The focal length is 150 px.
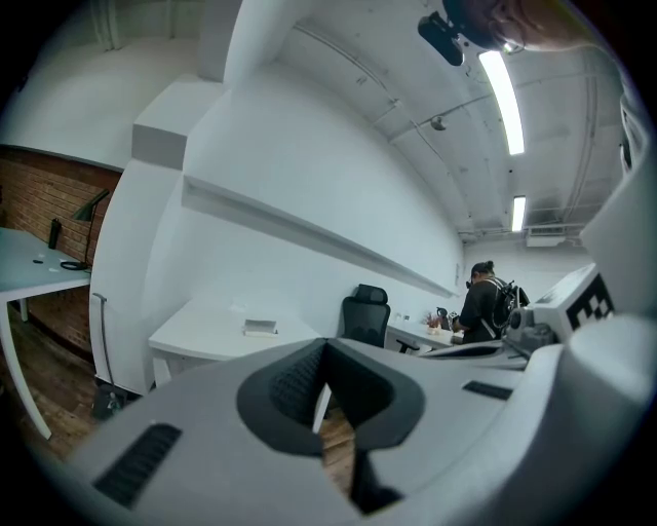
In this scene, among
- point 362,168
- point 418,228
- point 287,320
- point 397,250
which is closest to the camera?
point 287,320

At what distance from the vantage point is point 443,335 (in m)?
1.356

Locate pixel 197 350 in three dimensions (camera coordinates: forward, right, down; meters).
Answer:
(0.369, -0.422, 0.285)

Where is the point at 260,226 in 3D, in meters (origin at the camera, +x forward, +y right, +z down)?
(1.039, -0.488, -0.259)

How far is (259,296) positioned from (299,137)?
1.266 metres

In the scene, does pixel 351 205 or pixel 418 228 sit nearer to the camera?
pixel 351 205

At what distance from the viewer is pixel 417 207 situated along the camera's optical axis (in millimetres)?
2065

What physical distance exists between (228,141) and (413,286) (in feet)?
8.823

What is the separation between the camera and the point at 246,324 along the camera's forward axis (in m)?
0.691

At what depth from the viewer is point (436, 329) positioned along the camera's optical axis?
154.2cm

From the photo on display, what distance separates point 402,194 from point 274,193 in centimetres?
166.7

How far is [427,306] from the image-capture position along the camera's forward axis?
2.532m

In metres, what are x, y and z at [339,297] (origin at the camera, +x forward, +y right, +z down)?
(1.418, 0.100, 0.325)

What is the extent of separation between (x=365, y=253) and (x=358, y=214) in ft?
1.457

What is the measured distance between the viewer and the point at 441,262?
261.4 centimetres

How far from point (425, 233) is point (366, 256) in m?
1.310

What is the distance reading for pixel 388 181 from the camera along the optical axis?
5.448 feet

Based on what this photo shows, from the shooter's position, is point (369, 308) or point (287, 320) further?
point (369, 308)

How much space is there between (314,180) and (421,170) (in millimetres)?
2200

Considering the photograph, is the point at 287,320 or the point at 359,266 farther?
the point at 359,266

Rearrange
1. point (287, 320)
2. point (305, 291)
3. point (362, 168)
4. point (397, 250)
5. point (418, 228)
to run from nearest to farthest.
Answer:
point (287, 320), point (305, 291), point (362, 168), point (397, 250), point (418, 228)

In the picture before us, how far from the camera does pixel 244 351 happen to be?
48.3 cm

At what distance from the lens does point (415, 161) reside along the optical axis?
2044mm
